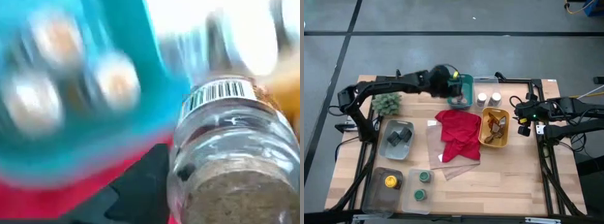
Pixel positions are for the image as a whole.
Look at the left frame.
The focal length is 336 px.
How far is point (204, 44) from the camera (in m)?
0.260
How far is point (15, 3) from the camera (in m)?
0.243
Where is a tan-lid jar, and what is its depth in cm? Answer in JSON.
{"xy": [241, 190], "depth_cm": 8.1}
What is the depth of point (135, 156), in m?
0.279
